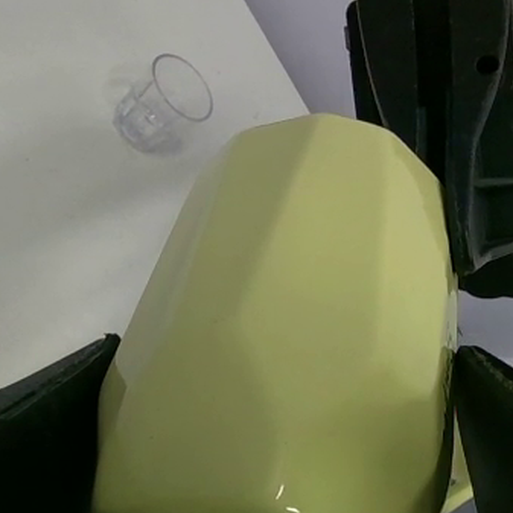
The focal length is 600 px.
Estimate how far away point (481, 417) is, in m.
0.126
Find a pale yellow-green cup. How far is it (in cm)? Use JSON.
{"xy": [273, 481], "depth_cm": 9.4}
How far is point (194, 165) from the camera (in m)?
0.590
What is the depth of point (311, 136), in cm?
14.8
